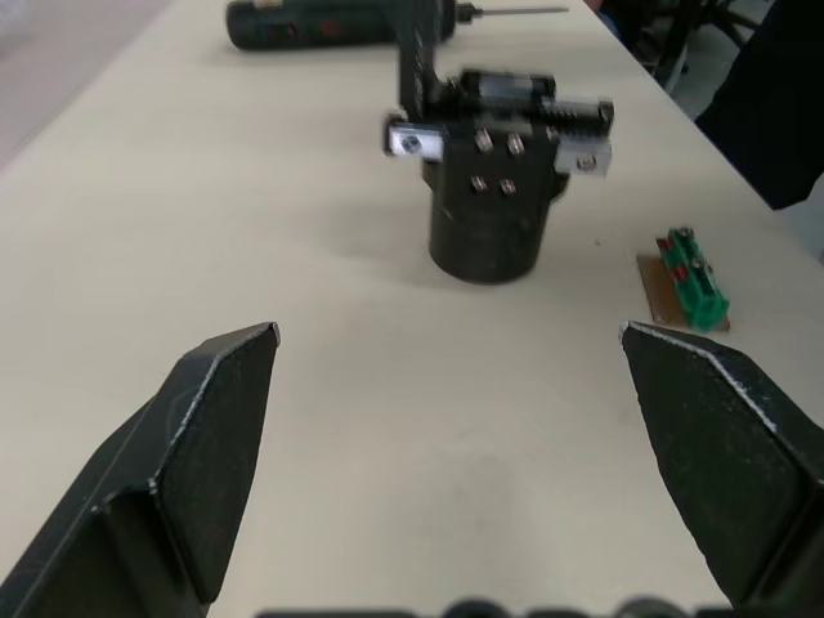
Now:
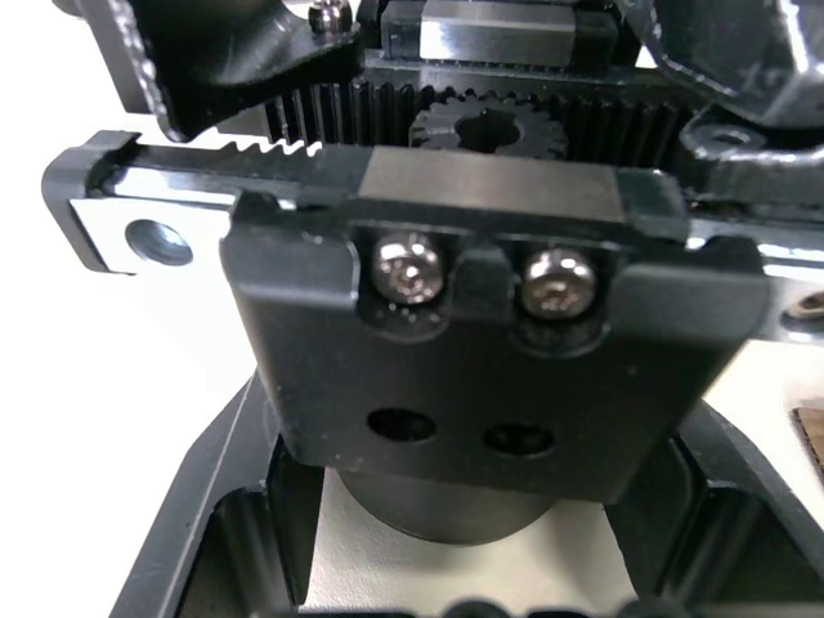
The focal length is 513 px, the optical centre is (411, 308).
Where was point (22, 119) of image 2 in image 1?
[229, 117]
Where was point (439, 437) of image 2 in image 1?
[486, 198]
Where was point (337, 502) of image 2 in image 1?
[434, 274]
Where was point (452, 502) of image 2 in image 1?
[486, 250]
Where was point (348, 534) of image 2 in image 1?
[440, 283]
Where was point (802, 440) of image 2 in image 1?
[642, 263]
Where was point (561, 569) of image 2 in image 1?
[528, 296]
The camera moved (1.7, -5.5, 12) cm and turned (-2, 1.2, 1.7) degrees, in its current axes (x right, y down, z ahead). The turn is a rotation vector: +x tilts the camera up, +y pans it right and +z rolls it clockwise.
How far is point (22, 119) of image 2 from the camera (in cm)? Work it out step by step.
Match in image 1: (229, 117)
Lens distortion: small
With the camera's turn undone = (229, 117) rotated by (2, -1.2, -1.7) degrees = (208, 101)
Disparity in x = 208 - 22 = 186 px
Pixels from centre = 208 - 411 = -203 px
Depth = (focal length × move right - pixels from centre × move ahead) / disparity = (513 × 1.7 - (-203) × 12) / 186 = (872.1 - (-2436)) / 186 = 3308.1 / 186 = 17.8 cm
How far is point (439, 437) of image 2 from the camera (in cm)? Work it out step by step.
Match in image 1: (486, 198)
Lens distortion: small
With the camera's turn undone = (486, 198) rotated by (2, -1.2, -1.7) degrees = (472, 177)
Disparity in y = 177 - 437 = -260 px
Pixels from centre = 177 - 308 = -131 px
Depth = (focal length × move down - pixels from centre × move ahead) / disparity = (513 × (-5.5) - (-131) × 12) / (-260) = (-2821.5 - (-1572)) / (-260) = -1249.5 / (-260) = 4.8 cm
